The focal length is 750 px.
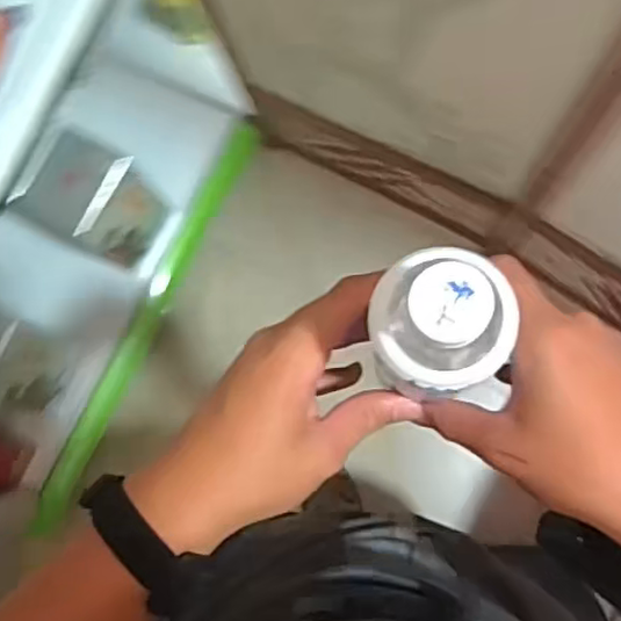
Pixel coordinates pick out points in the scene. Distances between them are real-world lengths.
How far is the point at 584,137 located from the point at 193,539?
65.6cm

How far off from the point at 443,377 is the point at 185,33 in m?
1.460

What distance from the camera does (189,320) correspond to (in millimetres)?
1484

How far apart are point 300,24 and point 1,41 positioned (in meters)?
0.354

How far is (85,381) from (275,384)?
112.4 cm

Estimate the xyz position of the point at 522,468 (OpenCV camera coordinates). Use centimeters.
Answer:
(9.7, 7.3, 35.1)

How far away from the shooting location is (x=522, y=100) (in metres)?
0.945

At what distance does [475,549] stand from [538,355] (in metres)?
0.363

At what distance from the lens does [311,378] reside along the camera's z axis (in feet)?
1.210

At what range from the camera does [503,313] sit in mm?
300

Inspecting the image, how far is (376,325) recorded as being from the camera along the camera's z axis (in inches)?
12.20

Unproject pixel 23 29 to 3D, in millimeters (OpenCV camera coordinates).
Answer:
(-323, -315, 842)

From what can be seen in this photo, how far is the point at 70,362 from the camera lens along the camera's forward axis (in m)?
1.456

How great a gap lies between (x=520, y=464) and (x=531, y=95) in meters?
0.689

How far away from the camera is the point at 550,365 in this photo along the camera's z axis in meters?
0.346

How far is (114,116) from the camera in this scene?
5.430 feet

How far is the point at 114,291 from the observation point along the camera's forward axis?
1462 mm

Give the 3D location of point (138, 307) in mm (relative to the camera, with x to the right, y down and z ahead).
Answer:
(-336, -5, 1448)
